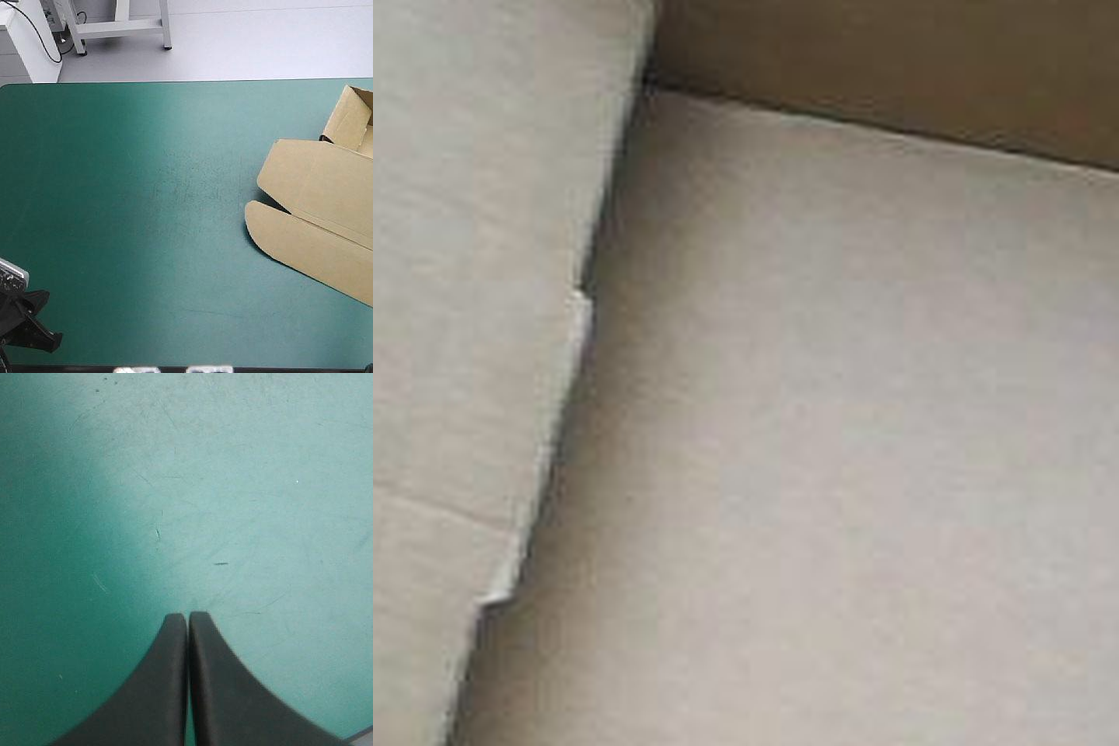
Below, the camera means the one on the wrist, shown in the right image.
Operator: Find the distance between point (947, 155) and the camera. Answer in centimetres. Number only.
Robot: 39.9
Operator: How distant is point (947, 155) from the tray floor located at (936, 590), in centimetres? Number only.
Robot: 9.2
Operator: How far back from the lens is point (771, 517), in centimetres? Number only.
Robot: 38.3
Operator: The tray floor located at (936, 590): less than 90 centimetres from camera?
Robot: yes
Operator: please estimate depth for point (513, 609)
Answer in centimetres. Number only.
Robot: 38.8
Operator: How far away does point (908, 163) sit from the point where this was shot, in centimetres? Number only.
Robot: 40.1
